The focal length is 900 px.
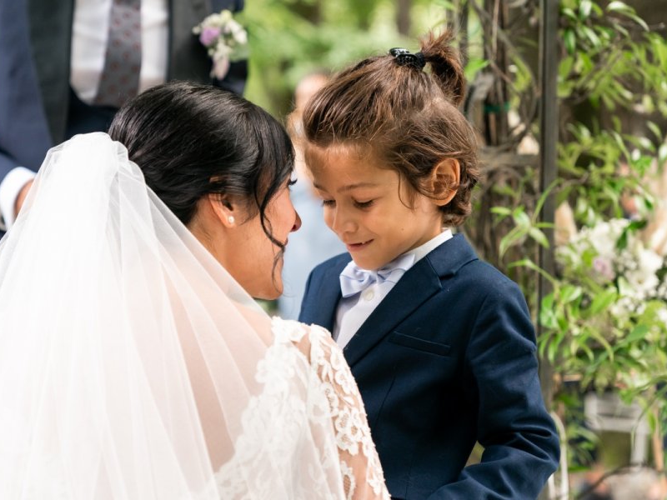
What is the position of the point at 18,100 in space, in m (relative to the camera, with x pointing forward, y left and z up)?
(2.42, 0.84, 0.40)

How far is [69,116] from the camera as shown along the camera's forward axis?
2.55 metres

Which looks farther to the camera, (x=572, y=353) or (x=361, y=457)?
(x=572, y=353)

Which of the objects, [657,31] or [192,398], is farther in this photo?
[657,31]

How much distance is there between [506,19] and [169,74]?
980mm

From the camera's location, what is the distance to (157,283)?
1364 millimetres

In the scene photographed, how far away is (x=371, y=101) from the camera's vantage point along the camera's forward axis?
1.71m

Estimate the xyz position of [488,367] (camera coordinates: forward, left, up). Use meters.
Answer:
(1.59, -0.27, -0.21)

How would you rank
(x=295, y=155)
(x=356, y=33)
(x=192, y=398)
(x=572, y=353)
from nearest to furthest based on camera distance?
(x=192, y=398)
(x=295, y=155)
(x=572, y=353)
(x=356, y=33)

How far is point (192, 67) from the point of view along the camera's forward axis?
8.88 feet

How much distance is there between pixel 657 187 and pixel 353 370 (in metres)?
1.46

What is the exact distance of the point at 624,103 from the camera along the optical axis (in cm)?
267

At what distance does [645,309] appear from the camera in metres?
2.43

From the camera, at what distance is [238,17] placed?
3.11m

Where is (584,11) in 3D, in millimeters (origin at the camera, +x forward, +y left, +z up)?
(2324, -645, 613)

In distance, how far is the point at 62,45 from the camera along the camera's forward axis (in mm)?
2426

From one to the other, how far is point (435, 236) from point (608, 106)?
3.76 feet

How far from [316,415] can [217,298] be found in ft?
0.77

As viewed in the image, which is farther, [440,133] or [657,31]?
[657,31]

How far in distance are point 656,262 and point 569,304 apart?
31 cm

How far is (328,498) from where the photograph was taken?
1.38m

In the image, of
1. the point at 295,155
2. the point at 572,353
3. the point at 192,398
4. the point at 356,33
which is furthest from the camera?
the point at 356,33

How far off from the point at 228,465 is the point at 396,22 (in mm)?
10722
